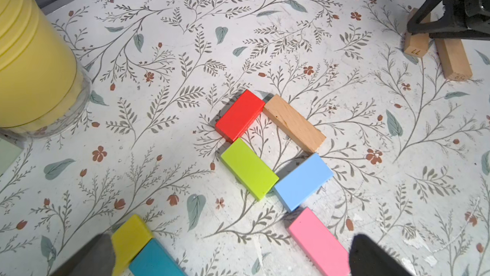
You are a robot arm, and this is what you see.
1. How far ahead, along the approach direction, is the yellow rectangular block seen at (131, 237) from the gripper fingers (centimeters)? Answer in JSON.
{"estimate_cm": 9.7}
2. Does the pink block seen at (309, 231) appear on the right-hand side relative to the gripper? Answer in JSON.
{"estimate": true}
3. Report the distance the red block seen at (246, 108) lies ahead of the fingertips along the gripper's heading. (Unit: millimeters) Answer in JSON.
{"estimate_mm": 201}
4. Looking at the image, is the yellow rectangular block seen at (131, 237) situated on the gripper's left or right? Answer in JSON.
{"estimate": "left"}
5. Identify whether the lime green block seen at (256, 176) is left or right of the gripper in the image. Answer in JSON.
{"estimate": "right"}
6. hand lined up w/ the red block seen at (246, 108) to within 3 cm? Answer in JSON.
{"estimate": false}
